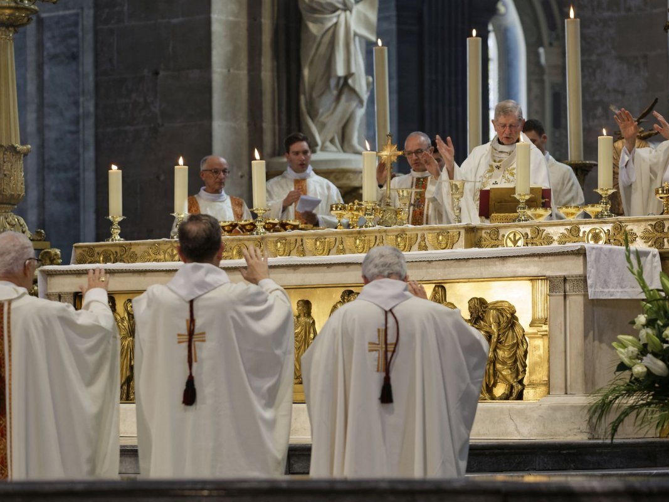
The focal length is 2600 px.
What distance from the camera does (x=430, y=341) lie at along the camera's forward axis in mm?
10453

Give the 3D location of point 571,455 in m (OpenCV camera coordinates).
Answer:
(1.11, 0.96, 12.20)

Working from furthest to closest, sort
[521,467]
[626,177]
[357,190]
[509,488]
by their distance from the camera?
[357,190] → [626,177] → [521,467] → [509,488]

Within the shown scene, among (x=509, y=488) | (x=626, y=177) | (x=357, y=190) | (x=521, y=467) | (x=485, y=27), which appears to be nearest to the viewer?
(x=509, y=488)

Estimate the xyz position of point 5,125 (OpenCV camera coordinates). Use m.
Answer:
(-2.34, -0.89, 18.43)

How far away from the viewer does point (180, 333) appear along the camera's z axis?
10.6m

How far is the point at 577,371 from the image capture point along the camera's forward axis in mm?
12614

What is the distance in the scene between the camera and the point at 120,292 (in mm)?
15237

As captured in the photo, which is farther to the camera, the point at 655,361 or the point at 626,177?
the point at 626,177

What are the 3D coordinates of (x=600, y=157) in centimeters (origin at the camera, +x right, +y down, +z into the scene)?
(135, -47, 1320)

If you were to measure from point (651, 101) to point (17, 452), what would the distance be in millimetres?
12860

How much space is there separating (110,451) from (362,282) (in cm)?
297

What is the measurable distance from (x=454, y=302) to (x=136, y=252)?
2.54 m

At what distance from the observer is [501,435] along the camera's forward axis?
12.8 metres

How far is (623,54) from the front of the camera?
913 inches

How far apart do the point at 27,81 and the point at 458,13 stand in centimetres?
1413

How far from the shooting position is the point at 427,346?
34.3 ft

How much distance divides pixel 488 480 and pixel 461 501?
0.17 metres

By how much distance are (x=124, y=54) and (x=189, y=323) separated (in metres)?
13.6

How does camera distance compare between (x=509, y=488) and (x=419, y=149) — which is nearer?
(x=509, y=488)

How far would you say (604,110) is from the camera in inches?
913

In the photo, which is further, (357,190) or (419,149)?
(357,190)

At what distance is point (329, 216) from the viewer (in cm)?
1780
